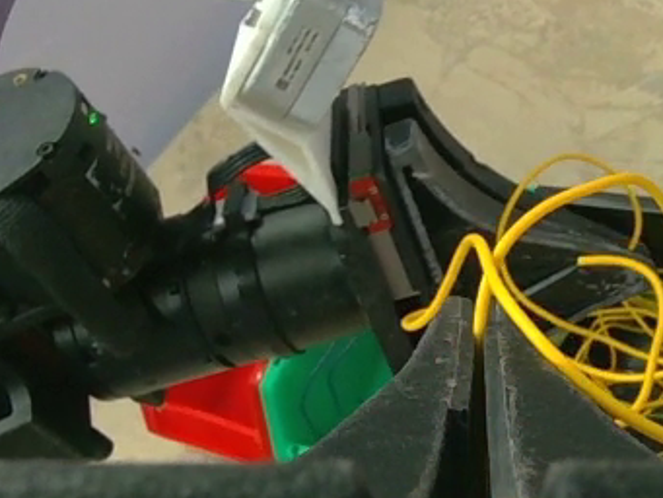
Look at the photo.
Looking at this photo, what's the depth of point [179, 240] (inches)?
The range from the camera to point [179, 240] is 11.7 in.

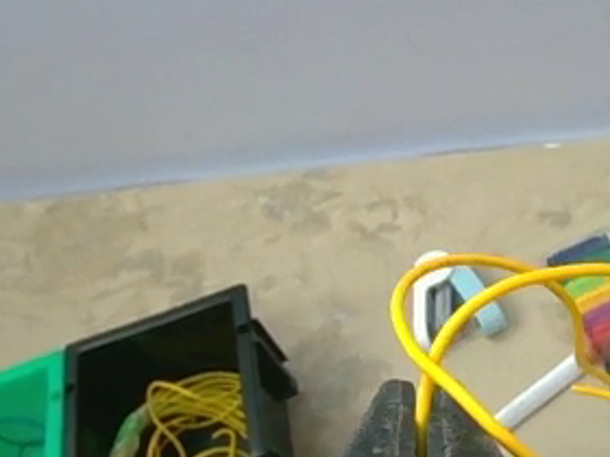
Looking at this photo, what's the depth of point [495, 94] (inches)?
The range from the camera to point [495, 94] is 25.9 in.

